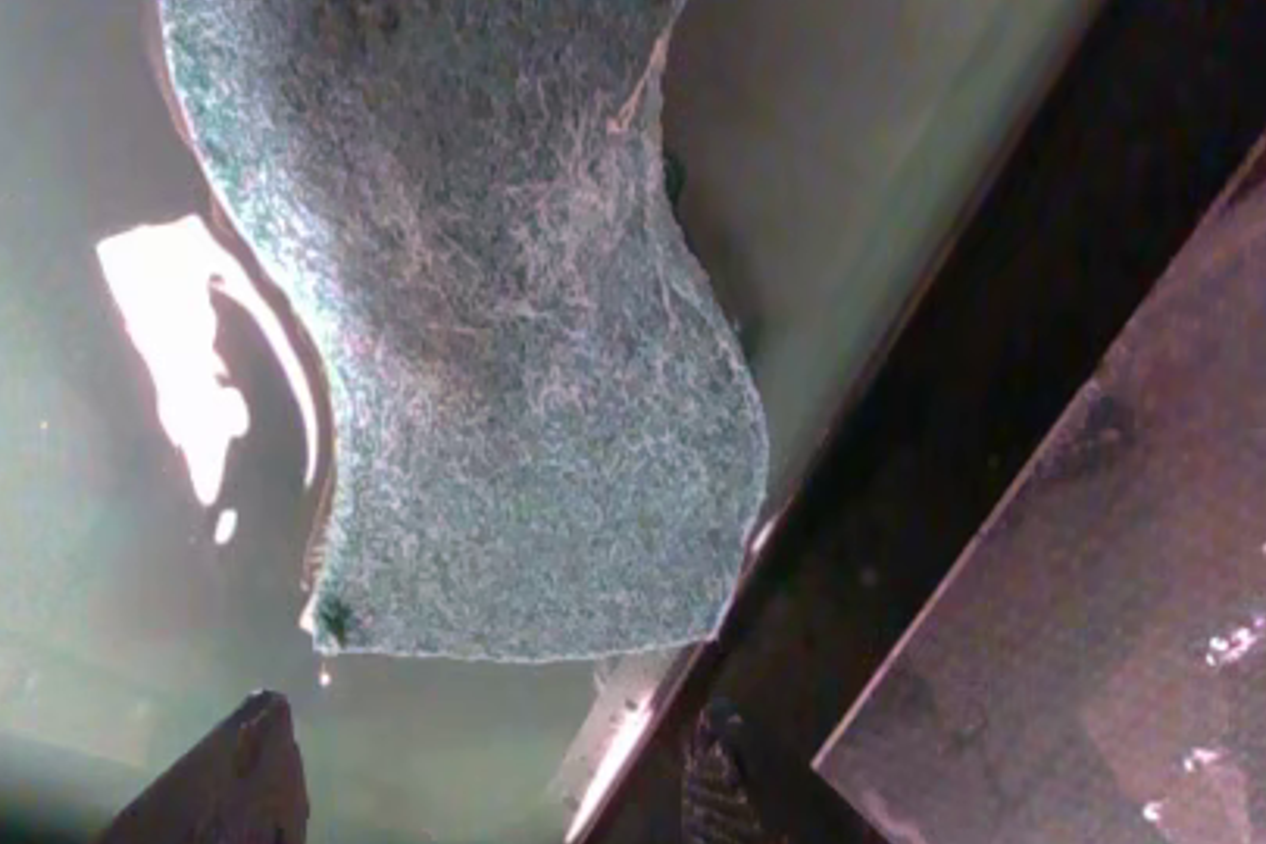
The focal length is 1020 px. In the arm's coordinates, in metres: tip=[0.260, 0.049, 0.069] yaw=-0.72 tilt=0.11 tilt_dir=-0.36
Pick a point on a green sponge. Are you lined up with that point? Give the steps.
Green sponge: pixel (473, 267)
Spot straight below the gripper: (449, 478)
Gap right in the picture: about 0.003 m
Gap up in the picture: about 0.032 m
Picture right, in the arm's axes = (cos(yaw), sin(yaw)) = (cos(-0.72), sin(-0.72)) = (0.752, -0.659)
Picture up, in the arm's axes = (-sin(yaw), cos(yaw)) = (0.659, 0.752)
Move = gap right * picture right + gap up * picture up = 0.003 * (0.752, -0.659) + 0.032 * (0.659, 0.752) = (0.023, 0.022) m
Goal = tip + move = (0.260, 0.049) + (0.023, 0.022) = (0.283, 0.071) m
Distance to move = sqrt(0.023^2 + 0.022^2) = 0.032 m
Lined up (within 0.02 m)? 0.032 >= 0.02, so no
